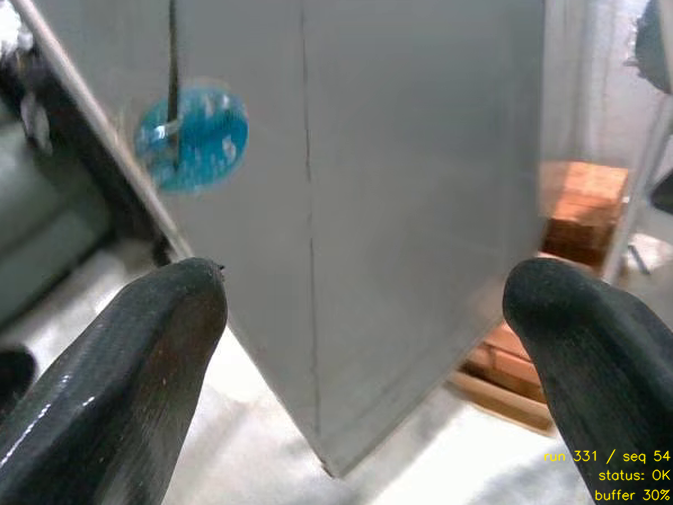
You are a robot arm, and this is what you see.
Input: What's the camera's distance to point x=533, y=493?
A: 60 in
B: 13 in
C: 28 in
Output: C: 28 in
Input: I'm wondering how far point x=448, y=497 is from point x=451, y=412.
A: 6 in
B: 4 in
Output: A: 6 in
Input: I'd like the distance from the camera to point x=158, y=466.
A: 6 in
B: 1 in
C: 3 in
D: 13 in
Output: C: 3 in
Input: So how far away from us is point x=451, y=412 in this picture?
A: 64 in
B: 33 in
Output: B: 33 in
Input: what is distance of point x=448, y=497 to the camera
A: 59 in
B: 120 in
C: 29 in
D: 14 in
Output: C: 29 in
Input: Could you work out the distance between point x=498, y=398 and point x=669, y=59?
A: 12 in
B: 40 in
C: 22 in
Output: C: 22 in
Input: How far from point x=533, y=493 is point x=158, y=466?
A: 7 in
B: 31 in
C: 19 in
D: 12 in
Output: B: 31 in
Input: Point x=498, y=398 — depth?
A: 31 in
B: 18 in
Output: A: 31 in
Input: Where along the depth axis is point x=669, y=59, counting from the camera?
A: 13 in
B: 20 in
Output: B: 20 in
